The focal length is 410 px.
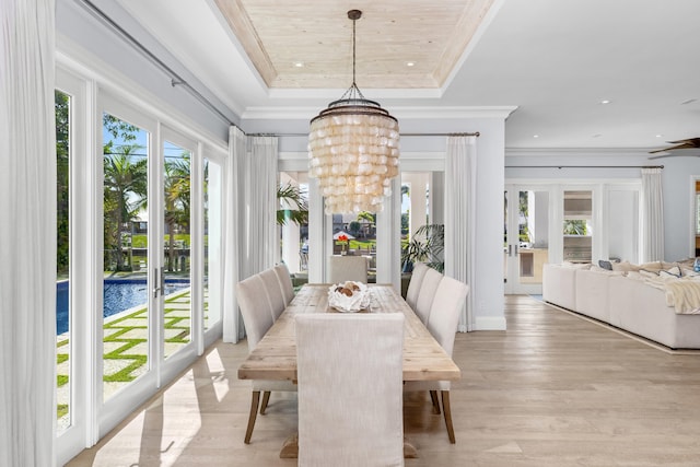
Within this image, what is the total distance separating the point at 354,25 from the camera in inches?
129

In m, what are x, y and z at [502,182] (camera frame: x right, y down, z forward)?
(1.89, -0.64, 5.07)

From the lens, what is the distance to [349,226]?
17.1ft

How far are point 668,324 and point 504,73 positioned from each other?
10.1 feet

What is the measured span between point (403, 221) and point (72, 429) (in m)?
3.91

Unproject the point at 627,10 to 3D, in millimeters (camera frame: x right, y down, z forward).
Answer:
(1833, -1475, 2703)

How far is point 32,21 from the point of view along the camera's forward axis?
4.81 feet

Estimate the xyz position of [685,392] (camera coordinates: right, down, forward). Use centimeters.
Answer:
(261, 124, 319)

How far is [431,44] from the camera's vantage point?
144 inches

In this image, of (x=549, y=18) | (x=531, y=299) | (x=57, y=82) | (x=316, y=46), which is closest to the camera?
(x=57, y=82)

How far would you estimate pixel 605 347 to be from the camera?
4.36 metres

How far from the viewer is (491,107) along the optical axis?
4867mm

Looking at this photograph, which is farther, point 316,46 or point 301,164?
point 301,164

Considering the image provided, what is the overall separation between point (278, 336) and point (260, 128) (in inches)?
136

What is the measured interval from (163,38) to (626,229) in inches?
324

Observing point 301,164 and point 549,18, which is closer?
point 549,18

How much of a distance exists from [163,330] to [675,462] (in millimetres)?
3482

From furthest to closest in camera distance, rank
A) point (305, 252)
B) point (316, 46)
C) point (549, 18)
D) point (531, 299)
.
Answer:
point (531, 299), point (305, 252), point (316, 46), point (549, 18)

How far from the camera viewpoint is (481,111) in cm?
495

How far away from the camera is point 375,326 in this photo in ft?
5.49

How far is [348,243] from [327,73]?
6.62ft

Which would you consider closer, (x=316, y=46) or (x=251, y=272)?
(x=316, y=46)

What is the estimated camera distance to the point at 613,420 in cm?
271
